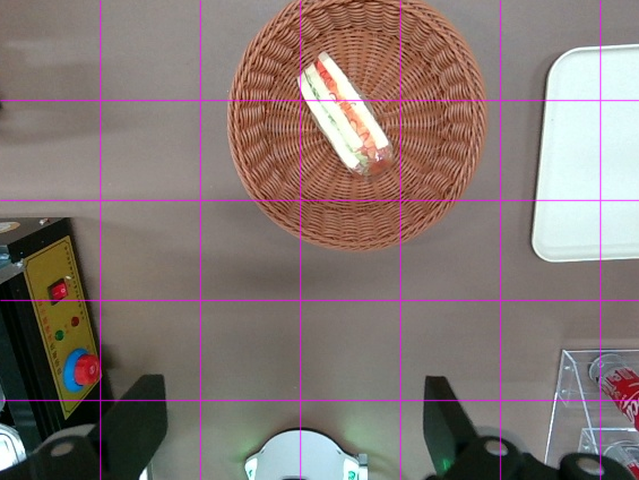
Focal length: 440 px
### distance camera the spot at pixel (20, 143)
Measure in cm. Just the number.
58.2

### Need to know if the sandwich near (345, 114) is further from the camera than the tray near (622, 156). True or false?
false

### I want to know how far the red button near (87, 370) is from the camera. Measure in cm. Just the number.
61.1

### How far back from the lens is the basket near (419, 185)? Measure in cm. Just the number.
55.1

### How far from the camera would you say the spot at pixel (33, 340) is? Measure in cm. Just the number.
53.3

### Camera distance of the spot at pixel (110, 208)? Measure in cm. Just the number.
60.5

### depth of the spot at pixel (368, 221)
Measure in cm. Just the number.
56.0

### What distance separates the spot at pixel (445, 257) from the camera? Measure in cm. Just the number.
59.7

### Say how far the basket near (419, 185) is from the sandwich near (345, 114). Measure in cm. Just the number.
15.4

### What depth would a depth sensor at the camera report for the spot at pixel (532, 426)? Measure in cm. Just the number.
67.9

